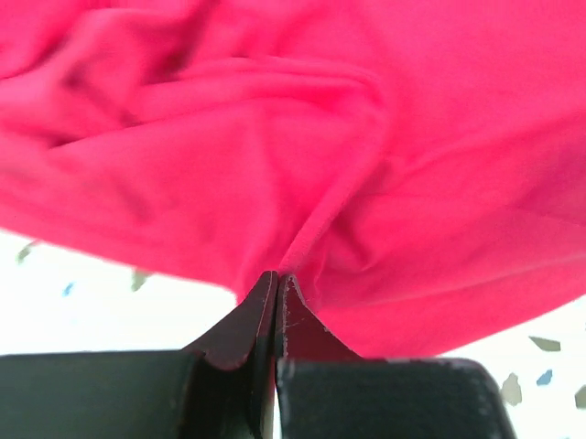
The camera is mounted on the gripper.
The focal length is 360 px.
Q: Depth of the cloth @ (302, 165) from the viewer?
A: 18.1 cm.
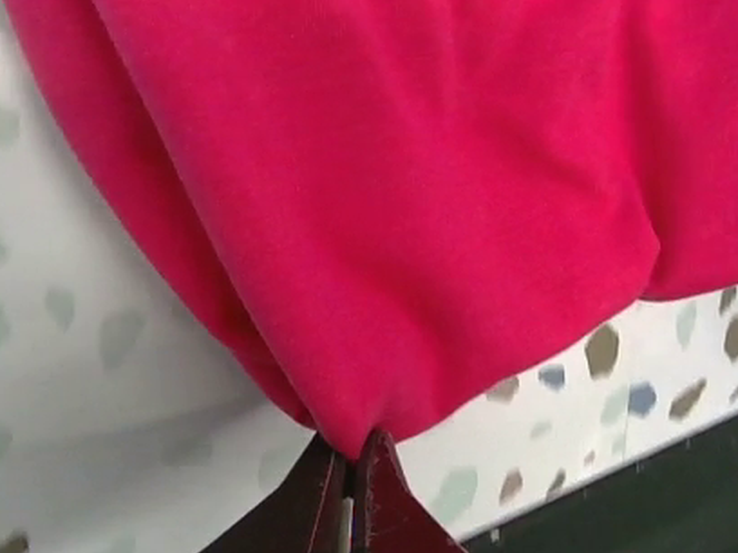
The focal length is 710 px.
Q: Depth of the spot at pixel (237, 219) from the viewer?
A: 13.2 cm.
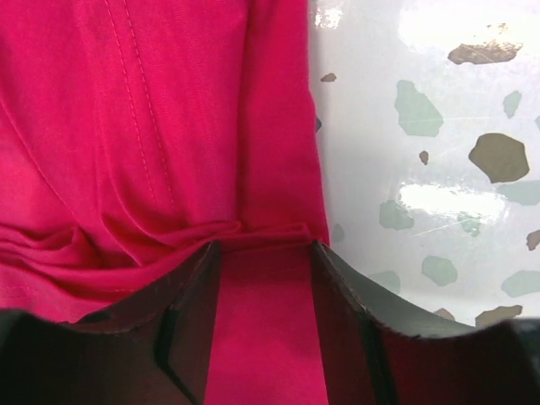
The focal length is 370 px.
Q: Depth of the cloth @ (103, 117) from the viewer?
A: 13.5 cm.
